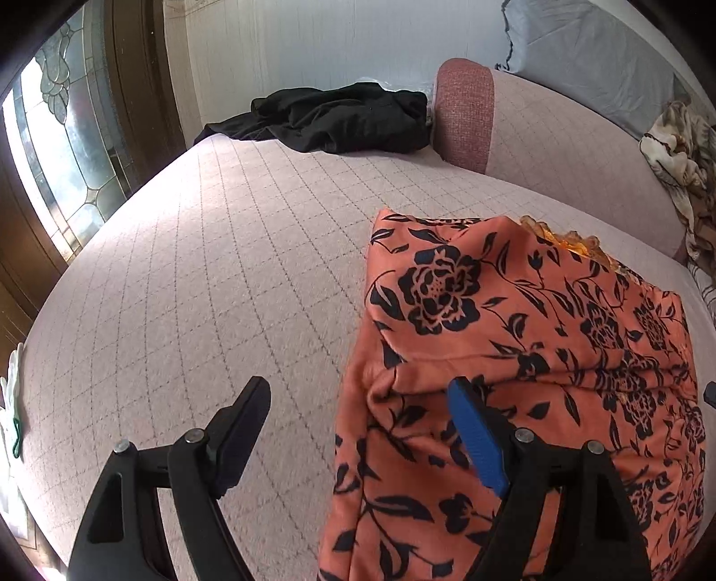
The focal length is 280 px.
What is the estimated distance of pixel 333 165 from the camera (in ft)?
1.141

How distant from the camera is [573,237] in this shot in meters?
0.270

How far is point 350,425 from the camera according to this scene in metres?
0.138

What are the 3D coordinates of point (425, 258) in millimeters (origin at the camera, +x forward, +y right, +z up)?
(190, 49, 35)

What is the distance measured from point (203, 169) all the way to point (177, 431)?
407mm

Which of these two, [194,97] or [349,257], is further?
[194,97]

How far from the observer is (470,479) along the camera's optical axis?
123 millimetres

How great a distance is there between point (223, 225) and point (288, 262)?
107 millimetres

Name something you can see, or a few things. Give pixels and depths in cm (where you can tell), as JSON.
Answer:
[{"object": "grey pillow", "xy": [604, 57]}, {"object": "stained-glass window", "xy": [58, 146]}, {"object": "black garment", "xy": [340, 119], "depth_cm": 33.2}, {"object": "pink quilted bed", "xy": [200, 268], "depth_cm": 22.7}, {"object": "crumpled patterned blanket", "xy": [680, 155]}, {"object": "padded headboard", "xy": [558, 135], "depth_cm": 32.0}]

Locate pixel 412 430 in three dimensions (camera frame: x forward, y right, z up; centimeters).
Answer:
(13.4, 3.0, -6.5)

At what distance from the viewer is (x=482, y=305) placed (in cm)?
18.8

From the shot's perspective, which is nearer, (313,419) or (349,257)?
(313,419)

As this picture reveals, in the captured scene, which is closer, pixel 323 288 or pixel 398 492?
pixel 398 492

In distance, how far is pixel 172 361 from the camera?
16.7cm

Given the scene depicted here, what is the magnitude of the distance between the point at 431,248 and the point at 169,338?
0.727 feet

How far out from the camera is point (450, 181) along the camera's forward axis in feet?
1.159

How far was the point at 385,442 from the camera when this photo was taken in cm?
13.5

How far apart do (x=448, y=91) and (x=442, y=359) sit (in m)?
0.493
